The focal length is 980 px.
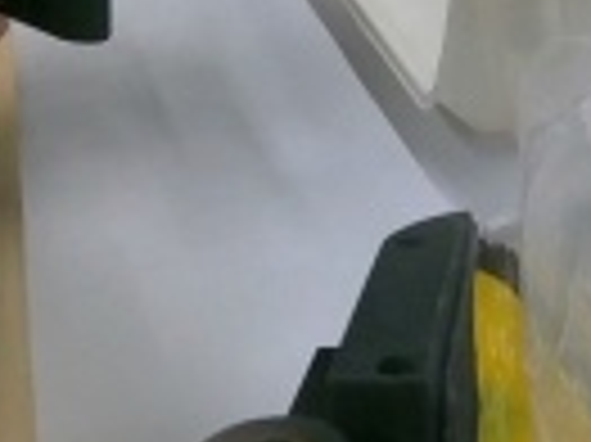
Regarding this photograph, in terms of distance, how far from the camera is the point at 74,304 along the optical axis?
0.34 meters

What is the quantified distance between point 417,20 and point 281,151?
0.10 metres

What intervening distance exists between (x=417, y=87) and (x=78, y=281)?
0.13 m

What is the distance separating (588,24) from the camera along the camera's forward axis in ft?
0.93

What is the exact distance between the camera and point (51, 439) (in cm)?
29.3

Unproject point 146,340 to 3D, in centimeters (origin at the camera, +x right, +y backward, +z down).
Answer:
(-4.3, -31.4, 3.6)

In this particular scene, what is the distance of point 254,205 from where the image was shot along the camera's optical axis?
0.35 meters

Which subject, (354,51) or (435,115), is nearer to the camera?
(435,115)

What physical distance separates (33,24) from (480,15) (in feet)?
0.42

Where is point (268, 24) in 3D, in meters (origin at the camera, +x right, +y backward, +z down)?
(-0.010, -0.454, -0.088)

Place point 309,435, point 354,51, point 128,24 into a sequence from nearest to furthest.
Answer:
point 309,435 → point 354,51 → point 128,24

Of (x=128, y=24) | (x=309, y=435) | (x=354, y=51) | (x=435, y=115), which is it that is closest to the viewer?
(x=309, y=435)

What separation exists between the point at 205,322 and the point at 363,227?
59 millimetres

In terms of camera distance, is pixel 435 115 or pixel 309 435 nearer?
pixel 309 435

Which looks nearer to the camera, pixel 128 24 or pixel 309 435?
pixel 309 435

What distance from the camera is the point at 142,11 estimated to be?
490 millimetres

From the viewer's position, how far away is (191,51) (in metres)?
0.45

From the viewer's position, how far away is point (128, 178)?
38.6cm

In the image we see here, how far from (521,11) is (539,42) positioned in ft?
0.04

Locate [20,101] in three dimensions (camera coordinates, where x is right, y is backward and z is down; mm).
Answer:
(-111, -449, -50)

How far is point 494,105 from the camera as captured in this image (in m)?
0.32

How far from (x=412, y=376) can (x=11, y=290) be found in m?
0.33

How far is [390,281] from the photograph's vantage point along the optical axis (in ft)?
0.29
